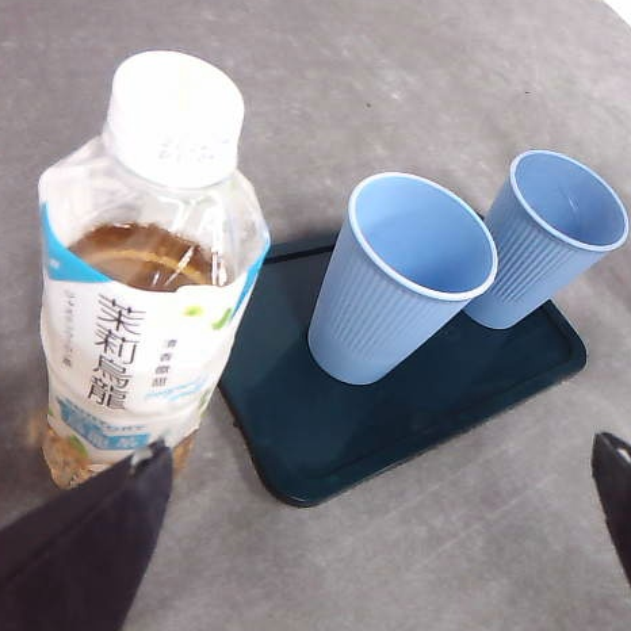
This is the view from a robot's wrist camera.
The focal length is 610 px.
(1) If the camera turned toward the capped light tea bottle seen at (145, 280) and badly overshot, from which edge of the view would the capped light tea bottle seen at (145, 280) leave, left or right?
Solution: Right
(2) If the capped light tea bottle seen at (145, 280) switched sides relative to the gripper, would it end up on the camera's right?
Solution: Yes
